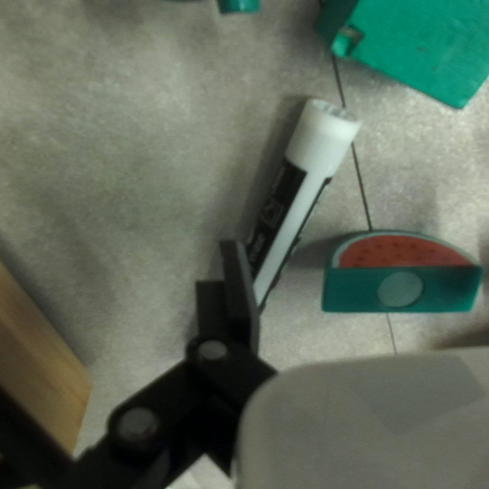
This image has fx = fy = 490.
depth of the black label
Use a full sentence. Along the camera's viewing axis, the black label is 16.1 cm out.
Teleop here, how wide is the watermelon toy so I can set the jaws? Use a full sentence. The watermelon toy has a width of 2.9 cm.
Work out how long the watermelon toy is. Use a full sentence. End to end, the watermelon toy spans about 5.2 cm.
Of the watermelon toy and the green block, which sits deeper in the scene? Use a full sentence. Between the watermelon toy and the green block, the more distant from the lens is the watermelon toy.
